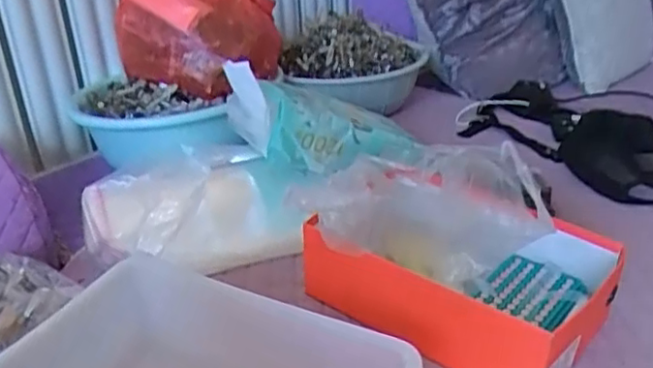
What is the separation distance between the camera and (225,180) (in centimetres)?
90.5

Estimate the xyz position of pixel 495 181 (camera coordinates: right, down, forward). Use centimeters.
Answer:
(19.3, -0.3, 73.6)

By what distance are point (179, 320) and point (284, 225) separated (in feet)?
0.916

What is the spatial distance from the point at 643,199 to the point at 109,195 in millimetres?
717

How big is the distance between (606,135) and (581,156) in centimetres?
5.5

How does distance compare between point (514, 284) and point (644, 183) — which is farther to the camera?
point (644, 183)

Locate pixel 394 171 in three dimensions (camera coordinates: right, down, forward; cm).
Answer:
(8.4, -1.5, 79.7)

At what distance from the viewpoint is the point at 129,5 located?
1028mm

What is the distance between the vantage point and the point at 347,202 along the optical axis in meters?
0.629

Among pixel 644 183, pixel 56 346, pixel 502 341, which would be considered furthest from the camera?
pixel 644 183

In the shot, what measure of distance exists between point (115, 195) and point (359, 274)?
339mm

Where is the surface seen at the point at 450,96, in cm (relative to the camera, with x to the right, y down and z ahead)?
(25.8, -18.3, 134.9)

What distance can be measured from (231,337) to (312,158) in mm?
302

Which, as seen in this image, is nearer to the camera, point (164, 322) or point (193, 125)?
point (164, 322)

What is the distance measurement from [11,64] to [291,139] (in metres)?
0.554

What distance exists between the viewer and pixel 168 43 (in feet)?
3.326

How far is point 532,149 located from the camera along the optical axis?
3.520 feet

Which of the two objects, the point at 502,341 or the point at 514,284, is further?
the point at 514,284

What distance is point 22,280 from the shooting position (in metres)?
0.752

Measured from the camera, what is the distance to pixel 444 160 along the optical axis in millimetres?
772

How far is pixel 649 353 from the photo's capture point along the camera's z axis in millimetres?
675

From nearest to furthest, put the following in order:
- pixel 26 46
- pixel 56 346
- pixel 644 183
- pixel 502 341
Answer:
pixel 502 341 < pixel 56 346 < pixel 644 183 < pixel 26 46

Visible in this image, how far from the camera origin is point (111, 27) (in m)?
1.159
